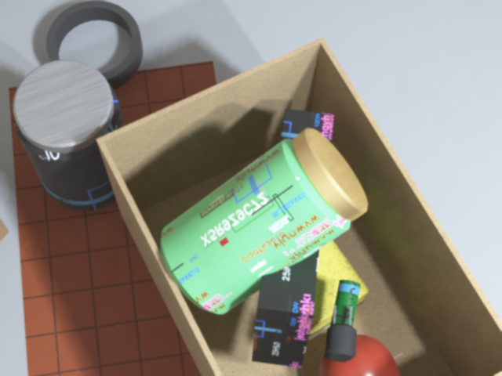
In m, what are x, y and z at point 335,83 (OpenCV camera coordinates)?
(0.069, -0.086, 0.793)

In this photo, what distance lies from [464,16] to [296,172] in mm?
408

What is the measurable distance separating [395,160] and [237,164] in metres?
0.215

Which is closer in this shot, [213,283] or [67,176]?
[213,283]

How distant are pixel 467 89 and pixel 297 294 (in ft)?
1.209

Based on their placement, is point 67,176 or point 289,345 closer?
point 289,345

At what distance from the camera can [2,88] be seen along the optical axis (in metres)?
0.956

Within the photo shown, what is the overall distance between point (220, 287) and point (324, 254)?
18.0 cm

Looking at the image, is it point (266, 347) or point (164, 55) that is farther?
point (164, 55)

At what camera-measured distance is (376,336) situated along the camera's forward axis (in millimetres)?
860

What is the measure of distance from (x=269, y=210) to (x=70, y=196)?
0.859 ft

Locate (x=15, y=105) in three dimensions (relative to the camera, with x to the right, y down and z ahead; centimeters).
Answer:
(-19.2, -6.7, 79.0)

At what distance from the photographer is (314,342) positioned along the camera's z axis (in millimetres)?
858

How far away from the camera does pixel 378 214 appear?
2.763 feet

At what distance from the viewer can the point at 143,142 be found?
782 millimetres

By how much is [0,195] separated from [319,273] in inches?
12.25

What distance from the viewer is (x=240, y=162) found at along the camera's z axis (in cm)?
91.9

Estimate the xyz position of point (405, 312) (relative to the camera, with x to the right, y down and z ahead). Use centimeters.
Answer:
(13.8, 11.2, 86.9)

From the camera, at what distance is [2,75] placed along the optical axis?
3.156 feet

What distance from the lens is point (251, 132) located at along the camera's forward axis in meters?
0.871

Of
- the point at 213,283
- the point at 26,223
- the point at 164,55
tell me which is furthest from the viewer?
the point at 164,55

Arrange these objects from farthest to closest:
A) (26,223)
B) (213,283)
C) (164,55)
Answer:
1. (164,55)
2. (26,223)
3. (213,283)

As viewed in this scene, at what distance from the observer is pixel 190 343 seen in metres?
0.783
